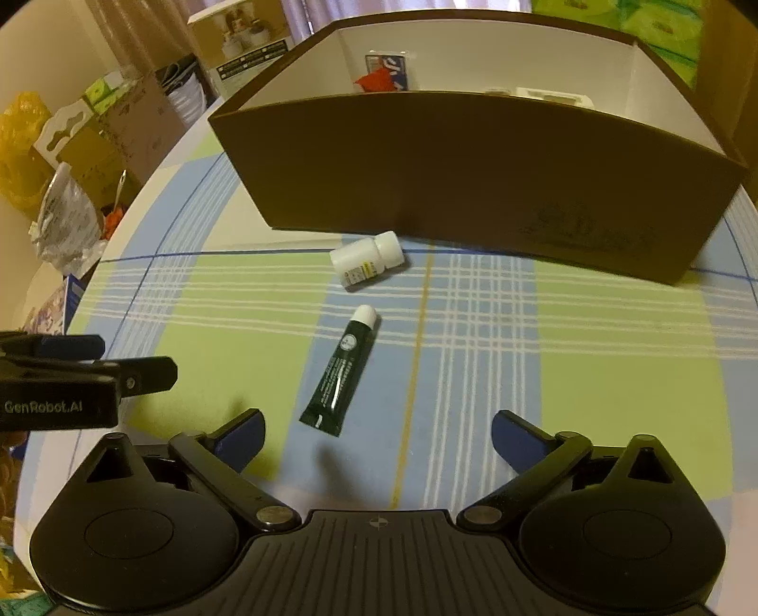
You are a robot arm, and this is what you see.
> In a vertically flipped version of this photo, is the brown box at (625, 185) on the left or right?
right
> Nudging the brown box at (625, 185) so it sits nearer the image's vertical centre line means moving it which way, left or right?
left
